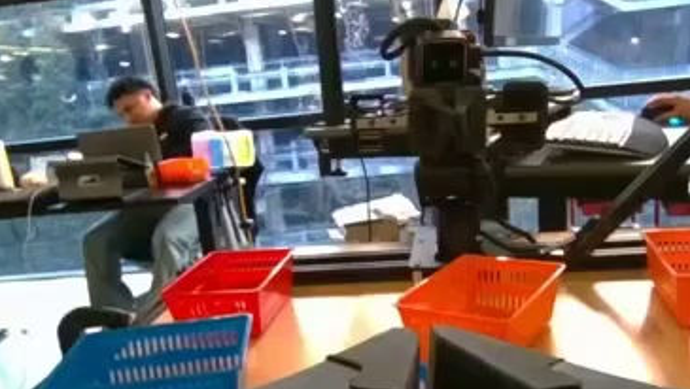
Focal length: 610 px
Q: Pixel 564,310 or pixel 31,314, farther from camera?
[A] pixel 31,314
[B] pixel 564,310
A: A
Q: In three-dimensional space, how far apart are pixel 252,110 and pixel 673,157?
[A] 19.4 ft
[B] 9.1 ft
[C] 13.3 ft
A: B
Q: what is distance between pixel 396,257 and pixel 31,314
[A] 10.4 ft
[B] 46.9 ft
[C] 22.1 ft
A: A
